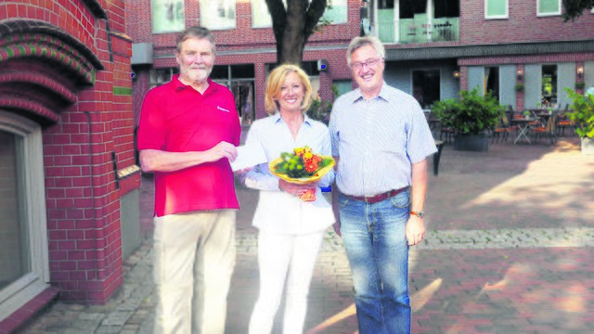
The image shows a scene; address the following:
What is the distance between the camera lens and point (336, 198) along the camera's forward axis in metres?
3.97

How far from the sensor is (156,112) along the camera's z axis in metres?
3.46

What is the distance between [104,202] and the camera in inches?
207

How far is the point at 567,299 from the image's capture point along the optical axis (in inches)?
208

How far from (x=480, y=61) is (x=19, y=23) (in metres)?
27.4

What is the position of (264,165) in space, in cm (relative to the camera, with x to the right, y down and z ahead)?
(-18, -1, 371)

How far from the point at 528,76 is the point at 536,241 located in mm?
23228

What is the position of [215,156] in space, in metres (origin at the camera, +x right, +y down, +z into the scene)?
(-0.43, -0.06, 3.44)

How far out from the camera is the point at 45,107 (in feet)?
15.6

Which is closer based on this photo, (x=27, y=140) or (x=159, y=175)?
(x=159, y=175)

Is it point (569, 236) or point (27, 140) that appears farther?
point (569, 236)

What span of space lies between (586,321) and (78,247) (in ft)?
12.8

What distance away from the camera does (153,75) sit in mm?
31609

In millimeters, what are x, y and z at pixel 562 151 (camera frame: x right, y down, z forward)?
(7299, -420, 17797)

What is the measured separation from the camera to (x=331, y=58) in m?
29.4

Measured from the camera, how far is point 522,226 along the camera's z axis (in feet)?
27.2

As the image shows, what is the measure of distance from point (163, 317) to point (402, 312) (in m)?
1.38

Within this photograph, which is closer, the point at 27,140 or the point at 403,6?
the point at 27,140

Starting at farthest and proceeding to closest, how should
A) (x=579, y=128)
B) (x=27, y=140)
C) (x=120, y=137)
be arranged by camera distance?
(x=579, y=128) → (x=120, y=137) → (x=27, y=140)

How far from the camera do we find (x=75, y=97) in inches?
198

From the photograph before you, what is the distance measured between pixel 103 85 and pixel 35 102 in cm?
91

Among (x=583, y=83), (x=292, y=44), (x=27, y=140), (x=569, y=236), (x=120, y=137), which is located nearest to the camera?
(x=27, y=140)

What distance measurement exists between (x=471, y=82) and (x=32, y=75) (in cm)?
2698
